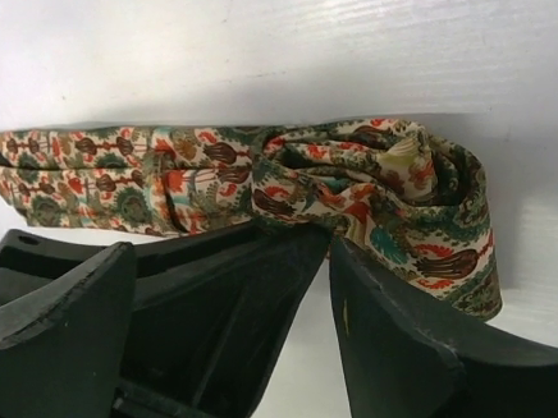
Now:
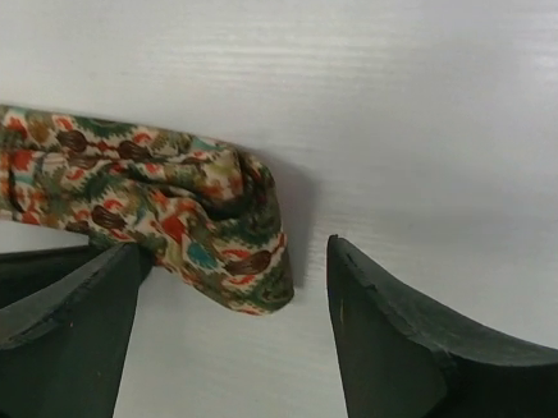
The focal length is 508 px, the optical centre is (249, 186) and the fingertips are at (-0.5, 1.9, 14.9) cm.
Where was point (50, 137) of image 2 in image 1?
[198, 153]
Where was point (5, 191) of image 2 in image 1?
[166, 214]
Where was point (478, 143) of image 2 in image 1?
out of view
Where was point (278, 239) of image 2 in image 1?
[488, 235]
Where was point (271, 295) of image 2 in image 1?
[470, 307]
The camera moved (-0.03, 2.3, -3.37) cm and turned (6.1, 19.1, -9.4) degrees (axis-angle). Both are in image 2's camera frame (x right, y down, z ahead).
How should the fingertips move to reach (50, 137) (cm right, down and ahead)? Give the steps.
Match in image 1: (198, 153)
Lens distortion: small
With the camera's turn undone = (198, 153) rotated by (-6.1, -19.1, 9.4) degrees = (17, 183)
Parallax in y = 183 - 137 = 46 px
Pixels from centre = 183 - 186 = -3 px
Depth = (focal length * move down - pixels from centre * move ahead) / parallax = (508 * 2.3 - (-3) * (-3.37)) / 46 = (1168.4 - 10.11) / 46 = 1158.29 / 46 = 25.2 cm
Right of the camera = (x - centre x) * depth / focal length = (50 - 249) * 25.2 / 508 = -9.9 cm
Down from the camera = (y - centre y) * depth / focal length = (137 - 186) * 25.2 / 508 = -2.4 cm
From the fingertips = (right, down, depth) - fingertips = (-9.9, -2.4, 25.2) - (-0.5, 1.9, 14.9) = (-9.4, -4.3, 10.3) cm
Would the fingertips close on that exact spot? no
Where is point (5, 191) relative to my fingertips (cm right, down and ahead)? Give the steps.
Match in image 1: (166, 214)
Lens distortion: small
With the camera's turn undone = (166, 214) rotated by (-6.1, -19.1, 9.4) degrees = (-36, 245)
Parallax in y = 245 - 191 = 54 px
Pixels from centre = 245 - 186 = 59 px
Depth = (focal length * move down - pixels from centre * move ahead) / parallax = (508 * 2.3 - 59 * (-3.37)) / 54 = (1168.4 - (-198.83)) / 54 = 1367.23 / 54 = 25.3 cm
Right of the camera = (x - centre x) * depth / focal length = (5 - 249) * 25.3 / 508 = -12.2 cm
Down from the camera = (y - centre y) * depth / focal length = (191 - 186) * 25.3 / 508 = 0.2 cm
From the fingertips = (right, down, depth) - fingertips = (-12.2, 0.2, 25.3) - (-0.5, 1.9, 14.9) = (-11.7, -1.7, 10.4) cm
Would the fingertips close on that exact spot? no
